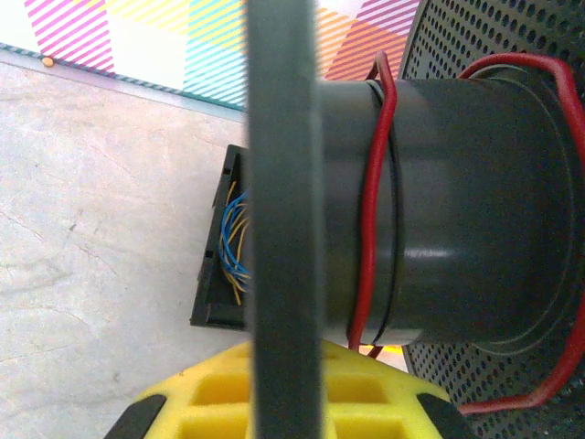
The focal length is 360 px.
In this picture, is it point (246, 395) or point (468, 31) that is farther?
point (468, 31)

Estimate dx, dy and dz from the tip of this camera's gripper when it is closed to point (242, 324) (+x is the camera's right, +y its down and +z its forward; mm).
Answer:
(-45, 67, 260)

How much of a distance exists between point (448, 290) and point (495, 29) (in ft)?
0.27

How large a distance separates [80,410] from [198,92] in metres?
0.39

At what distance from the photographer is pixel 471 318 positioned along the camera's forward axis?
3.56 inches

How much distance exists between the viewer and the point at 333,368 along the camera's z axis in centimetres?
7.3

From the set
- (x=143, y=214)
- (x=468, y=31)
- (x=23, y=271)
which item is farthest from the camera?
(x=143, y=214)

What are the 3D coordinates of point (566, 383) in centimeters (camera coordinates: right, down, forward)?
(6.7, 3.9, 8.6)

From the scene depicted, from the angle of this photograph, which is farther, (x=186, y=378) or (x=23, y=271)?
(x=23, y=271)

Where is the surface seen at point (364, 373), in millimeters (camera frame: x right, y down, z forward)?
(15, 30, 71)

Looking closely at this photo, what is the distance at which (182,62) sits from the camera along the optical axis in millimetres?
452

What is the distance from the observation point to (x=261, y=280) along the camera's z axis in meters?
0.04

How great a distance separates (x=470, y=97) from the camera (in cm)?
9.0

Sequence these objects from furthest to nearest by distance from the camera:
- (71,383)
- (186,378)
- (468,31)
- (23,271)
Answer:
(23,271), (71,383), (468,31), (186,378)

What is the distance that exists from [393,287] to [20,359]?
36.3 cm

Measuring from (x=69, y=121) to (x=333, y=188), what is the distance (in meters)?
0.44

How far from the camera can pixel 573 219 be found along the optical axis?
0.08 meters

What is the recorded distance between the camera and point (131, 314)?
1.167 ft

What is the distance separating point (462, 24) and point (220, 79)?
0.40 meters

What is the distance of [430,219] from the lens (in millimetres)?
82

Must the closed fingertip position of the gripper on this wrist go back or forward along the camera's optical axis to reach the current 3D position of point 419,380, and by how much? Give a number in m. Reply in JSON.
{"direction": "back", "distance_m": 0.025}

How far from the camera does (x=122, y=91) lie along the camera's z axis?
0.47 m

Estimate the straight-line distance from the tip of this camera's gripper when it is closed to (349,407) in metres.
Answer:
0.03

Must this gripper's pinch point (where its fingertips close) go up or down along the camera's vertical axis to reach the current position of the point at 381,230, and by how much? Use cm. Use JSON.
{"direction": "up", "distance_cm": 3.3}

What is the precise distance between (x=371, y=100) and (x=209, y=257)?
0.27 meters

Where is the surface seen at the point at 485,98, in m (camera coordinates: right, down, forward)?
(0.051, -0.031, 0.091)

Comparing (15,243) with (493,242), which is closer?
(493,242)
